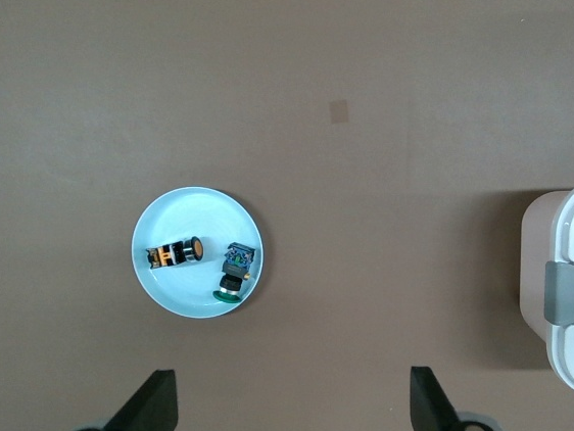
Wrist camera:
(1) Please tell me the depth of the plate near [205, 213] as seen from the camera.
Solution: Around 0.555 meters.
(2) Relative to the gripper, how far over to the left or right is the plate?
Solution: 0.152 meters to the left.
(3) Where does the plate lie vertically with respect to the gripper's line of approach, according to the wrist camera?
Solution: 0.045 meters up.
